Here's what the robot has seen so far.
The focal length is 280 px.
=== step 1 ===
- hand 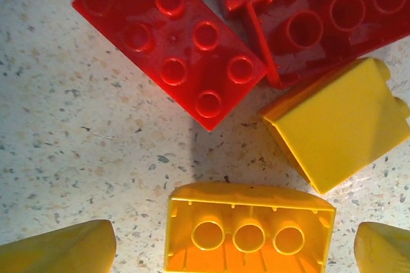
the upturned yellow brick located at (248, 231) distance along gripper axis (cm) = 1.3
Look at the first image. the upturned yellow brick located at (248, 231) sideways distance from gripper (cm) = right by 0.6
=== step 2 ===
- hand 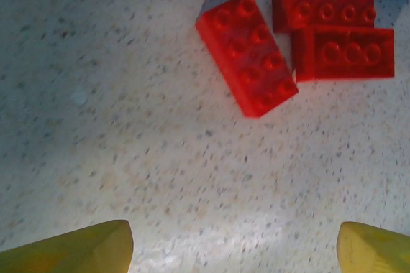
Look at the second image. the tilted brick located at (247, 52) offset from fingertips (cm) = right by 0.7 / up by 4.3 / forward by 8.8
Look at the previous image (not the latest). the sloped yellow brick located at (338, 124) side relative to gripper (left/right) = right
